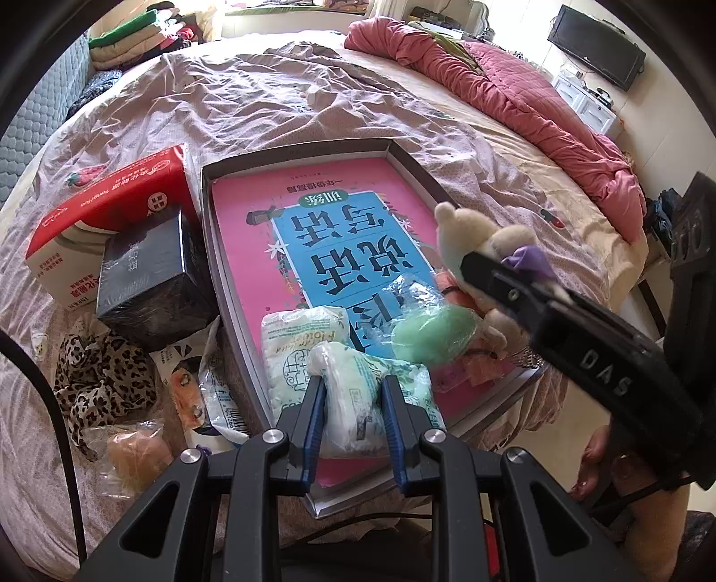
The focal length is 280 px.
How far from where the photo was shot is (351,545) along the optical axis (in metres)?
0.156

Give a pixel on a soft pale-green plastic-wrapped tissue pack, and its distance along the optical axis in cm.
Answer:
(358, 394), 11.1 cm

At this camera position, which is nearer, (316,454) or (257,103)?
(316,454)

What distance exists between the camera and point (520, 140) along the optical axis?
0.506 metres

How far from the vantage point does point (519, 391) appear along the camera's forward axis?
0.172 metres

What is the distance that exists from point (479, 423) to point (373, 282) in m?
0.133

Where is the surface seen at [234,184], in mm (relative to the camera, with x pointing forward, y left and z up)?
(235, 121, 129)

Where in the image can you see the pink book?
(340, 242)

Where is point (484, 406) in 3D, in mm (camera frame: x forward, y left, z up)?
(181, -97, -70)

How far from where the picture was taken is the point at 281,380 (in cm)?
14.5

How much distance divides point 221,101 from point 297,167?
1.012 feet

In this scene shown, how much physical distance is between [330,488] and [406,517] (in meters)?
0.100

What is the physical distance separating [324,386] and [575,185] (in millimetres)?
754

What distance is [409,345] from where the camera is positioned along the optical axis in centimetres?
16.7

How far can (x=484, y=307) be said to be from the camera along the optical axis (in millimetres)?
195

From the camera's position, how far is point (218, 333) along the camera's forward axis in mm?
177

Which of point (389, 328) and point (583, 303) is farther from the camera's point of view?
point (389, 328)

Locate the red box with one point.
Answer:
[103,215]

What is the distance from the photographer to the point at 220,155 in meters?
0.277

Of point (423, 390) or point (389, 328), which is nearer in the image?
point (423, 390)

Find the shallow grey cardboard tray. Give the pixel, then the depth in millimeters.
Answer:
[313, 150], 262 millimeters
